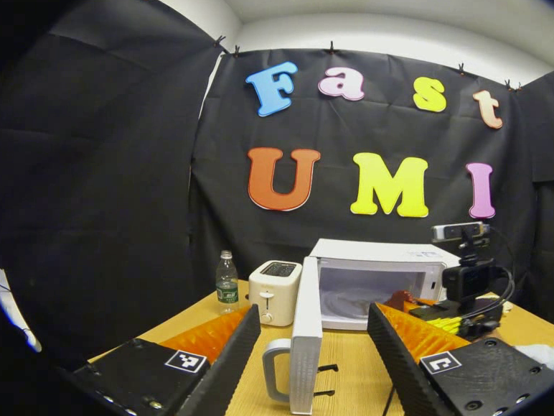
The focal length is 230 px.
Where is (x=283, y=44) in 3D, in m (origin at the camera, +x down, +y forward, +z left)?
(-1.009, 0.954, 0.019)

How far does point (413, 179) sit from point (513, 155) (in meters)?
0.61

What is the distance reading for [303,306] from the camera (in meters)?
0.25

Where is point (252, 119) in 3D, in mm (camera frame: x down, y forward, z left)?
(-440, 949, 123)

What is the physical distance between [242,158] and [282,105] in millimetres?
326

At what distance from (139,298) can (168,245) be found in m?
0.27

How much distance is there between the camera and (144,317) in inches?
27.16

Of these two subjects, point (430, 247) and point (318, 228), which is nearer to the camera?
point (430, 247)

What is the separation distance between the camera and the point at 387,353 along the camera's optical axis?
0.09 metres

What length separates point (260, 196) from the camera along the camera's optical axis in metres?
0.92

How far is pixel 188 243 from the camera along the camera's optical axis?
893mm

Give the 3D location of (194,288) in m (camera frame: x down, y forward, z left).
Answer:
(0.390, 0.903, 0.375)

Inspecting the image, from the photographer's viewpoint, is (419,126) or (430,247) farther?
(419,126)

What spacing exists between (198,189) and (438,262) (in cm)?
88.7

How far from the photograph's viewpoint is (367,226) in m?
0.84

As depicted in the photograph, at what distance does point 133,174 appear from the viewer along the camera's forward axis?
687 mm

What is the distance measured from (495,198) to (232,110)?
51.15 inches

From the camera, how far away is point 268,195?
0.91 m

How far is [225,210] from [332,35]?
120.0 centimetres

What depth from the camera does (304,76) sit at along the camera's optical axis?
3.032 ft
